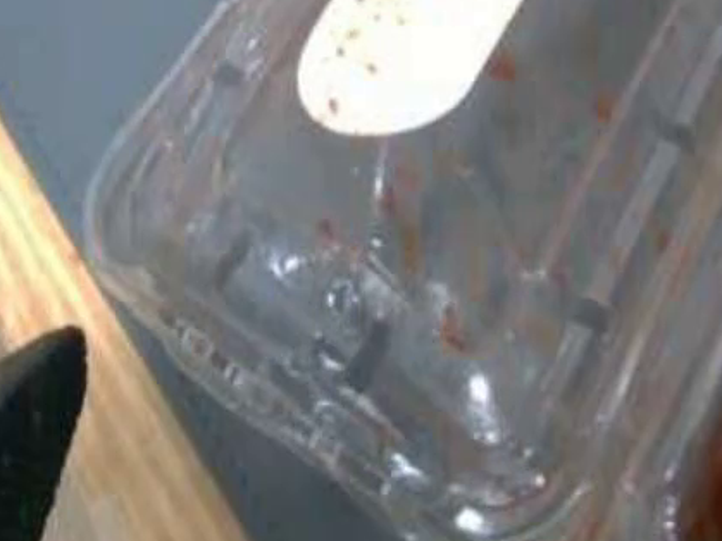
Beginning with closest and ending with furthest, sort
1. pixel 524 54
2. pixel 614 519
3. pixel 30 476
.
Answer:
pixel 30 476, pixel 614 519, pixel 524 54

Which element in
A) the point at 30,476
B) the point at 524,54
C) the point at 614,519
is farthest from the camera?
the point at 524,54

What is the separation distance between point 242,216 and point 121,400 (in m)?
0.033

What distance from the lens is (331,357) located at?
5.71 inches

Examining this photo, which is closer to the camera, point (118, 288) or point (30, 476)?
point (30, 476)

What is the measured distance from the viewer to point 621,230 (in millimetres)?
144

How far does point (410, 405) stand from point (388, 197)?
2.8 centimetres

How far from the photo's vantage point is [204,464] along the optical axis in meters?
0.147

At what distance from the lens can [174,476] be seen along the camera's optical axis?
146 mm

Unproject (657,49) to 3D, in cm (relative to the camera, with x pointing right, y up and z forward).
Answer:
(5.4, 3.0, 15.6)

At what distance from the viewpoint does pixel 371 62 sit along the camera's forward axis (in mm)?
158

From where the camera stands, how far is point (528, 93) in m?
0.154

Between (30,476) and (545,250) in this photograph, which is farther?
(545,250)

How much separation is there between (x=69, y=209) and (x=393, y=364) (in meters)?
0.072

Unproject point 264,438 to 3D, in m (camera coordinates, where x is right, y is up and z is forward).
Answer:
(-0.017, -0.023, 0.148)

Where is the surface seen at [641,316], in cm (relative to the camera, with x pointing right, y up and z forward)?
(4.6, -0.6, 13.8)

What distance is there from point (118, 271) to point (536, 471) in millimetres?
83

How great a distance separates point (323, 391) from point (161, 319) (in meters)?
0.034

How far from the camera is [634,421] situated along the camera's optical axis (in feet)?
0.435

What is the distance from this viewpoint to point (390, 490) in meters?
0.140

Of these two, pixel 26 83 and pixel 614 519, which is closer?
pixel 614 519

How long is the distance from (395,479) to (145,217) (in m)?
0.062

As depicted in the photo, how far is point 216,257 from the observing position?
154 millimetres
